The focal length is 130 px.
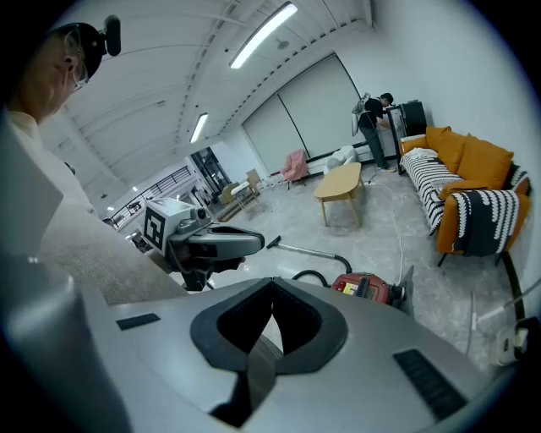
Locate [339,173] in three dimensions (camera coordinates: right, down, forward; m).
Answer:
(0.924, -0.586, 1.533)

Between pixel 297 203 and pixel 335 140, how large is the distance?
1.906 m

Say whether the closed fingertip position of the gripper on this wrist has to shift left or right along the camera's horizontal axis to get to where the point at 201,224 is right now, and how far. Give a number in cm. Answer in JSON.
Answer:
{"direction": "left", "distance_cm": 11.6}

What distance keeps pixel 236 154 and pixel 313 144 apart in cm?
294.6

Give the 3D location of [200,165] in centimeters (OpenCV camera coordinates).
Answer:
(-311.4, -236.3, 512.4)

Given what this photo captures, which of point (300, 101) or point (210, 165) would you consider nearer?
point (300, 101)

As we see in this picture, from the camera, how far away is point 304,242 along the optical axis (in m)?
1.510

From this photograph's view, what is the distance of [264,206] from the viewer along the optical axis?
11.098 ft

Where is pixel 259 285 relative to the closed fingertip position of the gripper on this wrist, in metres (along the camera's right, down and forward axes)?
(0.000, -0.002, -0.017)

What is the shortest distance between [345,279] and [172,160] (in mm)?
4848

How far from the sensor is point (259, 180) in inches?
184.53

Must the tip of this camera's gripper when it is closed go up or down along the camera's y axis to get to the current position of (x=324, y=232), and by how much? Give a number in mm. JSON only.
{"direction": "down", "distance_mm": 130}

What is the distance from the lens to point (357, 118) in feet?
5.127

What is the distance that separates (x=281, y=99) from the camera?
2.619 m

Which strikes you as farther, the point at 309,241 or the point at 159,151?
the point at 159,151

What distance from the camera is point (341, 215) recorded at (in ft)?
5.087

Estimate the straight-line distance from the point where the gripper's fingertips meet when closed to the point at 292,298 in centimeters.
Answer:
3.8

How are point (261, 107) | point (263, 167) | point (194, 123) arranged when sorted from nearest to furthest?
1. point (194, 123)
2. point (261, 107)
3. point (263, 167)

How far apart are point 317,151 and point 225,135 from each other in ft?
11.170

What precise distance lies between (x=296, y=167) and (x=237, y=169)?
2976 millimetres

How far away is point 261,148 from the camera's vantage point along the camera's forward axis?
402.7cm

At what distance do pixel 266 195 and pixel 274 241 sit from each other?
263.5 centimetres

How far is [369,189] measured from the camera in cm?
161.3

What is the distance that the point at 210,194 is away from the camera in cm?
557.4

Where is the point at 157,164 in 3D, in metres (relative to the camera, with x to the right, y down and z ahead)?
(-3.349, -1.591, 2.929)

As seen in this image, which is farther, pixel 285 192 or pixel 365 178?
pixel 285 192

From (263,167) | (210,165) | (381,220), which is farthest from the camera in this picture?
(210,165)
